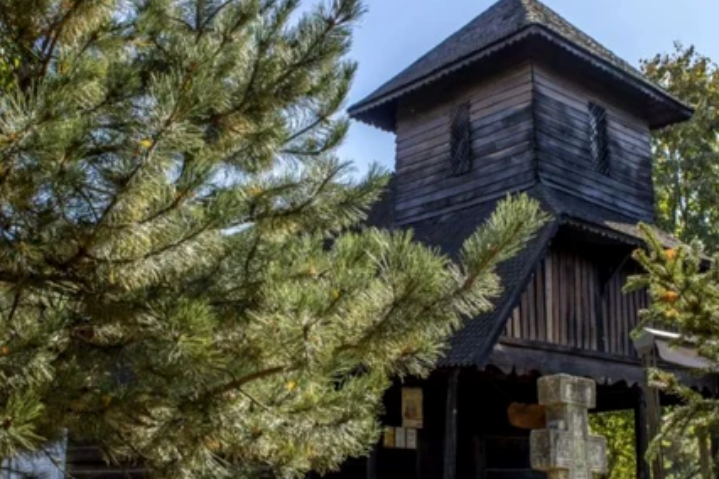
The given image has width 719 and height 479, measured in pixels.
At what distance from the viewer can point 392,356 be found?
5156 millimetres

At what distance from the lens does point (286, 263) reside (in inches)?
213

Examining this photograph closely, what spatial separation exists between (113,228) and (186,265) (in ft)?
1.82

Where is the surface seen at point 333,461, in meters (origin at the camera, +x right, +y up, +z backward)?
(-0.16, -1.38, -5.77)

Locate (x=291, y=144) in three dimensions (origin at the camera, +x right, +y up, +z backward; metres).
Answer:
(-0.46, 0.65, -6.32)

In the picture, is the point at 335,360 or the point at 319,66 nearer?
the point at 335,360

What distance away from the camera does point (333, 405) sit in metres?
5.46

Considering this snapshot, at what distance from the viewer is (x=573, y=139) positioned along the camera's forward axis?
15441mm

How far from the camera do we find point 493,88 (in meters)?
15.7

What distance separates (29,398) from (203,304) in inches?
42.6

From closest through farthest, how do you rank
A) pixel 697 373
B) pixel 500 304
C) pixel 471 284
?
1. pixel 697 373
2. pixel 471 284
3. pixel 500 304

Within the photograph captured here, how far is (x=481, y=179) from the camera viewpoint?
1551cm

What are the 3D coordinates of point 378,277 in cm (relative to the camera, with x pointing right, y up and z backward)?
(11, -20, -498)

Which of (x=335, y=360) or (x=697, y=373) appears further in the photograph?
(x=335, y=360)

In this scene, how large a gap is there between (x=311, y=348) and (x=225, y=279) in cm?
99

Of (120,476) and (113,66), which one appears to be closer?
(113,66)

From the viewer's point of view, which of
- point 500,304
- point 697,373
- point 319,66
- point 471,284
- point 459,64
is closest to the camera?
point 697,373

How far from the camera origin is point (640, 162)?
54.9ft

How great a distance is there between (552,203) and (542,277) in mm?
1133

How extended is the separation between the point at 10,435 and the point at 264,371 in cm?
138

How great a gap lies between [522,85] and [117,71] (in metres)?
11.0

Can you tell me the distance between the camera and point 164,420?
5.19 m

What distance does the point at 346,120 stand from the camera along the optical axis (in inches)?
258
